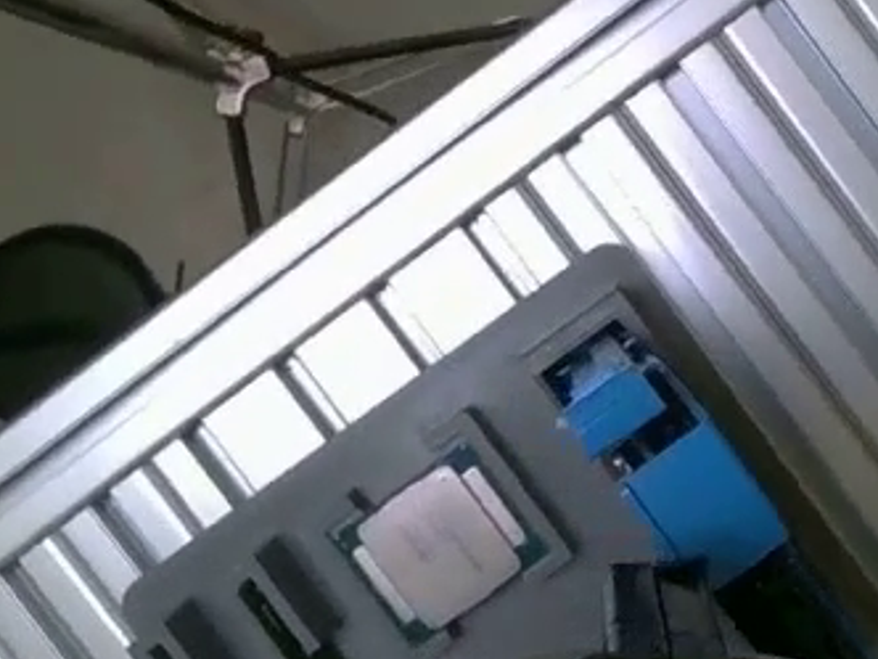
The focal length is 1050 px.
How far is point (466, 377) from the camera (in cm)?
34.0
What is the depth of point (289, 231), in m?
0.35
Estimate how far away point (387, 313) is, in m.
0.35
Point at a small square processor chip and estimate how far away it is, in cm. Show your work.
Location: (440, 546)
Endpoints: (378, 593), (501, 501)
Size in pixels = sqrt((501 - 378)^2 + (593 - 501)^2) = 154 px
Physical size ≈ 4.9 cm
Distance = focal length * physical size / size in pixels = 1050 * 4.9 / 154 = 33.4 cm
